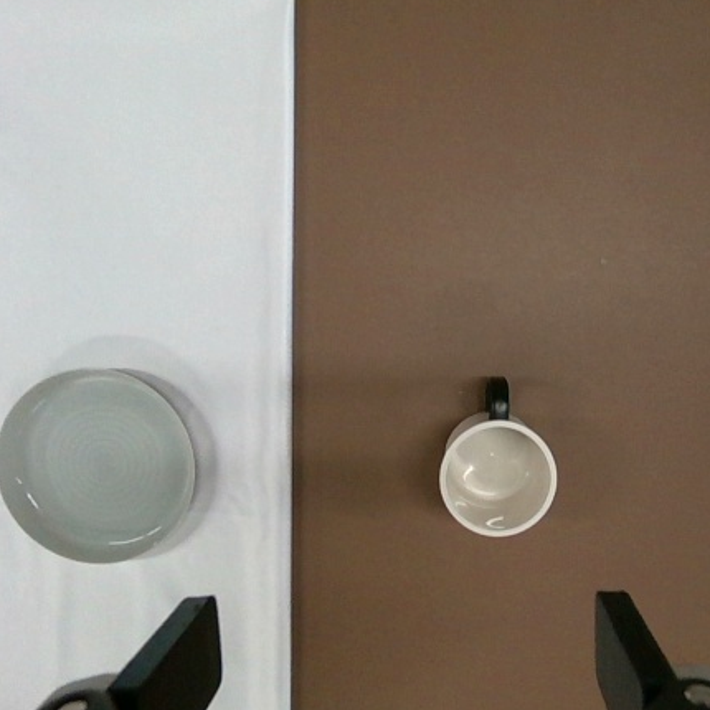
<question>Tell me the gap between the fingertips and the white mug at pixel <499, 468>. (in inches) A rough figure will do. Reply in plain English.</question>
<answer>Close to 17 inches.</answer>
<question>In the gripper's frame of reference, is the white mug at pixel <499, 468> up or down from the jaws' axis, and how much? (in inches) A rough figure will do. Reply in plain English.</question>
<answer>It's 3 inches down.</answer>
